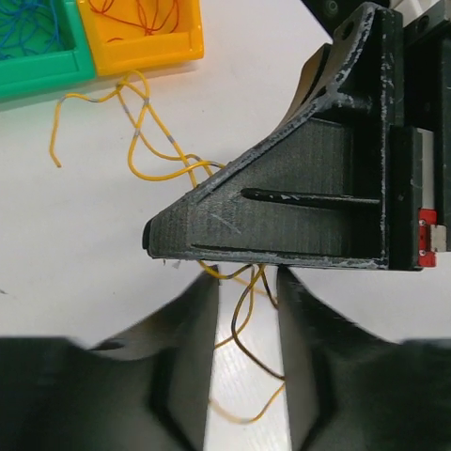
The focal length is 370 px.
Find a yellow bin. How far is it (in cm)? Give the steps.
Pixel: (137, 42)
Endpoints: (87, 37), (202, 37)
Apparent size = 202 - 87 = 115 px
Real size ~ 11.8 cm
Distance from the camera = focal length * real size / apparent size = 370 * 11.8 / 115 = 38.0 cm
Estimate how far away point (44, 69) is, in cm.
34.3
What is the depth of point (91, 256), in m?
0.337
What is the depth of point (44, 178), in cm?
34.9
